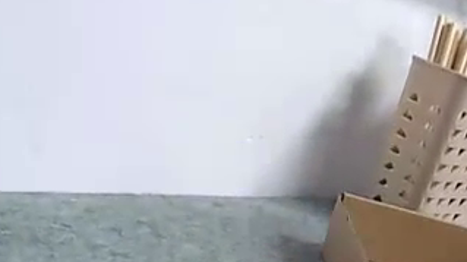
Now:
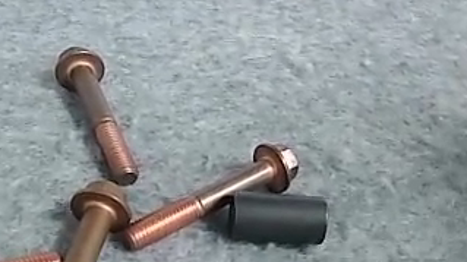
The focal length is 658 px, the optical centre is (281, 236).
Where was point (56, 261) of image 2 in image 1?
out of view
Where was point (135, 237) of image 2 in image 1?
out of view
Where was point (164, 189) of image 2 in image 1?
out of view
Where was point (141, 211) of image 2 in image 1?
out of view
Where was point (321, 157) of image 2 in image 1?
out of view
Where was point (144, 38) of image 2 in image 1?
out of view
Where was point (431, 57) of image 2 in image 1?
out of view
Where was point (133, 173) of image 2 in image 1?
out of view
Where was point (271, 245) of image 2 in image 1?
out of view
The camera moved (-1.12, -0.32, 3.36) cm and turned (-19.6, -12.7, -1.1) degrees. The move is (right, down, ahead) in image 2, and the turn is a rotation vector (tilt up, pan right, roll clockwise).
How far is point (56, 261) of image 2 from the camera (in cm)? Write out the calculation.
Same point in image 1: out of view, so can't triangulate
Depth ≈ 21.0 cm
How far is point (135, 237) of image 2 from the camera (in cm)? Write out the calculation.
Same point in image 1: out of view, so can't triangulate
Depth ≈ 22.2 cm
